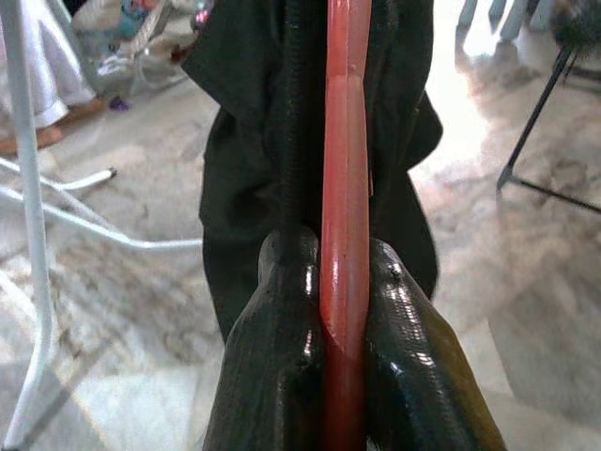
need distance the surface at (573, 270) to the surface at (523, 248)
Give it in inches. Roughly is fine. 5 inches
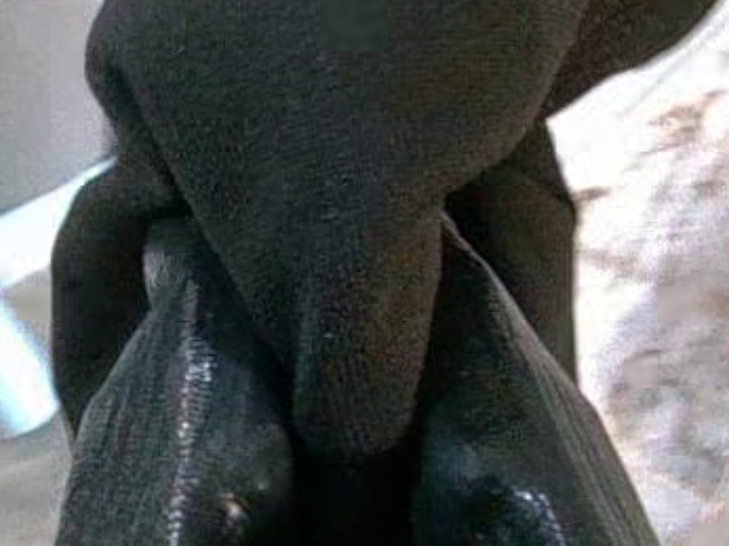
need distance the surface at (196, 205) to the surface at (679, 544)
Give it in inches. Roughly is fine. 33 inches
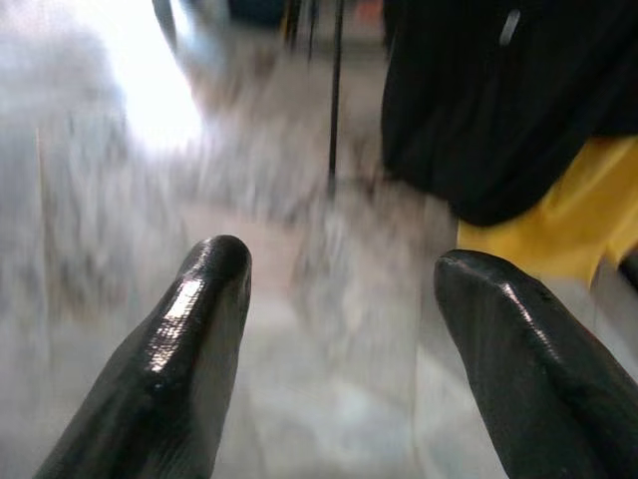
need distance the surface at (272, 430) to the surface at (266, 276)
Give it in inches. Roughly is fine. 13 inches
